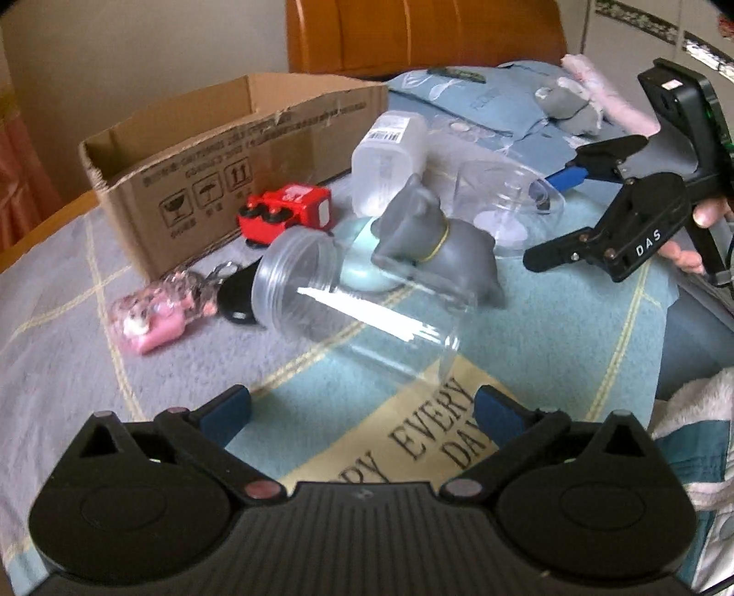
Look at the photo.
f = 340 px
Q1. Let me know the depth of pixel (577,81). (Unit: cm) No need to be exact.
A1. about 93 cm

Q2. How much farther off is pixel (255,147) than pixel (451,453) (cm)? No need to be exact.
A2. about 7 cm

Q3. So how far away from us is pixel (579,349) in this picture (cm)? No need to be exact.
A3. about 17 cm

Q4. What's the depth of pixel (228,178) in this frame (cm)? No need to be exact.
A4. about 20 cm

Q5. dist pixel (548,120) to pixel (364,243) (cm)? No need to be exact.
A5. about 91 cm

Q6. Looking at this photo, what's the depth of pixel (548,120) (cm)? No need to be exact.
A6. about 75 cm

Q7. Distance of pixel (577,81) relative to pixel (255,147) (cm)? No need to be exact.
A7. about 142 cm

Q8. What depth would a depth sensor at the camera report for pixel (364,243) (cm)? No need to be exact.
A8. about 19 cm

